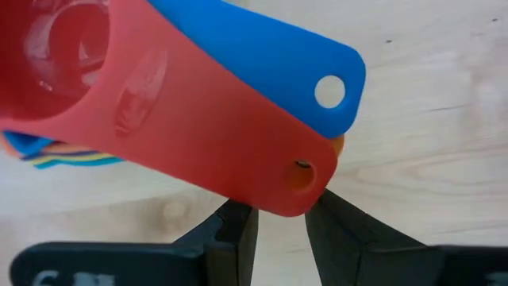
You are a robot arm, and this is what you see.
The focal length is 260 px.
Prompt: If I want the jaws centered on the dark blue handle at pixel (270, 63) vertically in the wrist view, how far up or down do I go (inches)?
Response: Up 2.1 inches.

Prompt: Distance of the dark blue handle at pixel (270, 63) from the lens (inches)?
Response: About 2.8 inches.

